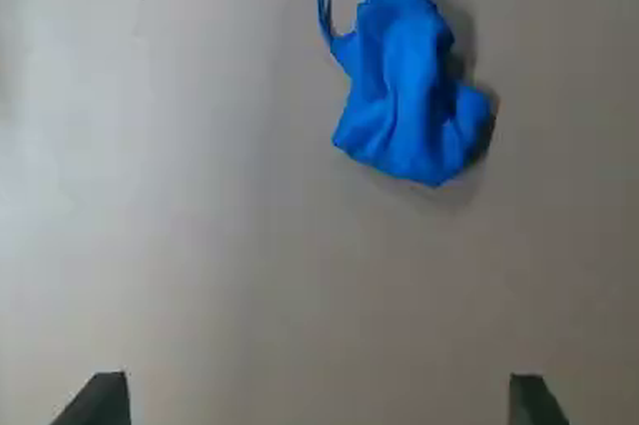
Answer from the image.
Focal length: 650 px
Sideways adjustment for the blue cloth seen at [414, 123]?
5 centimetres to the right
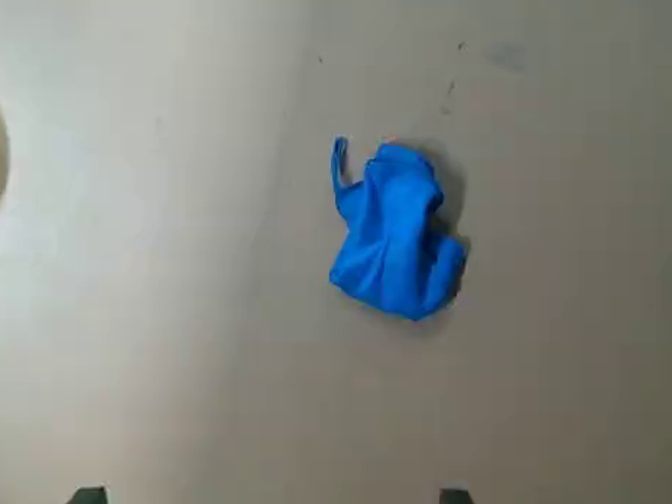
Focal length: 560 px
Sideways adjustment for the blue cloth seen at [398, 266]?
9 centimetres to the right
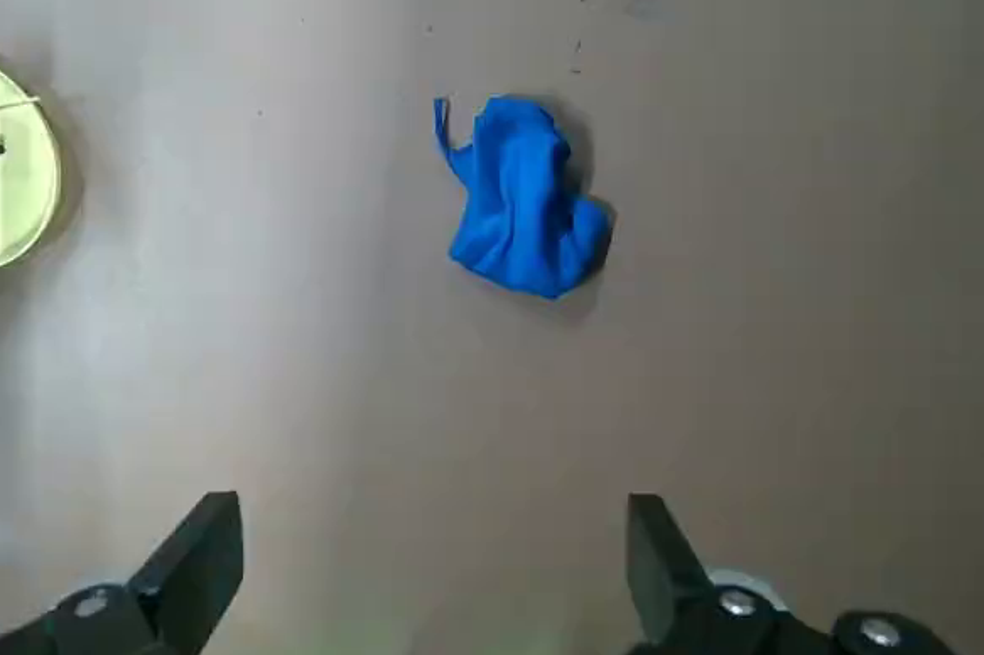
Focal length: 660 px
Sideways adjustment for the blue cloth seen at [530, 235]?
5 centimetres to the right
